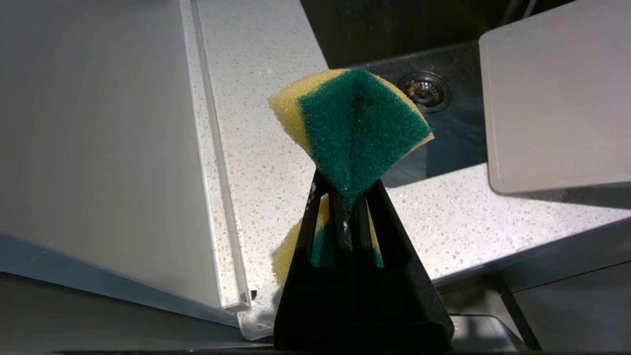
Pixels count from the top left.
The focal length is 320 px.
[request] I need to know which is nearer the camera, the spot at 239,154 or the spot at 235,271.
[reply] The spot at 235,271.
[request] Find the depth of the spot at 430,162. Roughly is fine.
[reply] 609 mm.
[request] Please report the distance between the lens and the spot at 465,266. Roughly is fine.
[reply] 302 mm.
[request] For this photo, is the spot at 531,208 or the spot at 471,100 closer to the camera?
[reply] The spot at 531,208.
[request] The spot at 531,208 to the spot at 239,154, how far? Roughly is fine.
[reply] 315 mm.
[request] Guess how far the spot at 270,85 is from the lens. Roughly is fine.
[reply] 421 mm.
[request] Using depth, how far is the spot at 430,162 from the spot at 270,85? Roughly is fine.
[reply] 346 mm.
